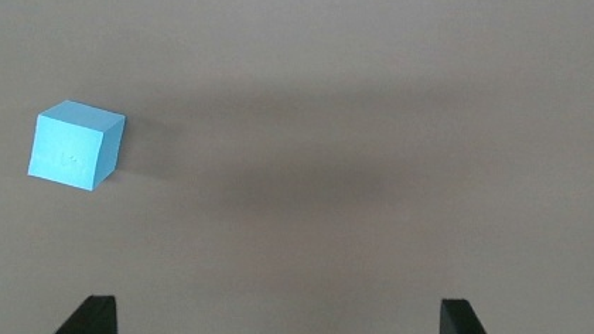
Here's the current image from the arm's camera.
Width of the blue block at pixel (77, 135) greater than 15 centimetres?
No.
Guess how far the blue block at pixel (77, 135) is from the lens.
I'd estimate 49.9 centimetres.
